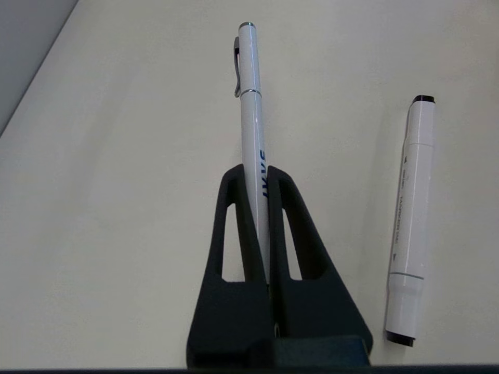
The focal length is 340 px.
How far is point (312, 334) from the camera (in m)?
0.071
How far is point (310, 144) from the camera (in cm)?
22.3
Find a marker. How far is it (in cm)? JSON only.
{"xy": [407, 257], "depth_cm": 18.7}
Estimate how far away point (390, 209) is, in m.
0.207
